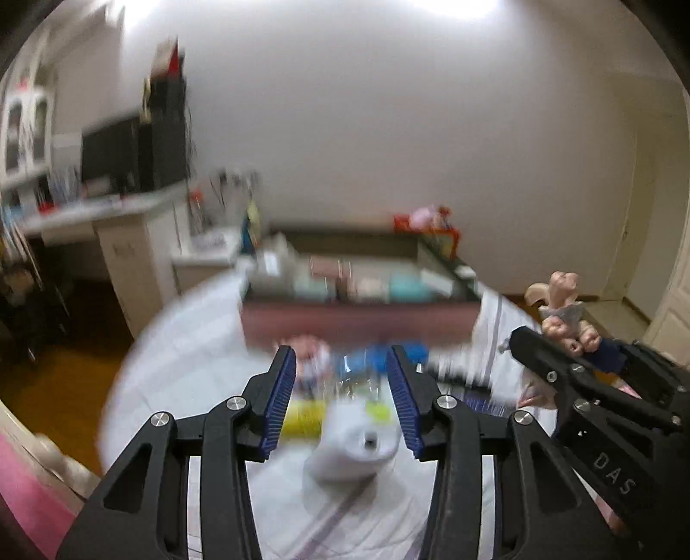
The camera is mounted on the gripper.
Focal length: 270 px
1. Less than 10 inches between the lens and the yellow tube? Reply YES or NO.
YES
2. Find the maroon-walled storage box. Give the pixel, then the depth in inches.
(362,319), 11.0 inches
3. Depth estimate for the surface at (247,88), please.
39.8 inches
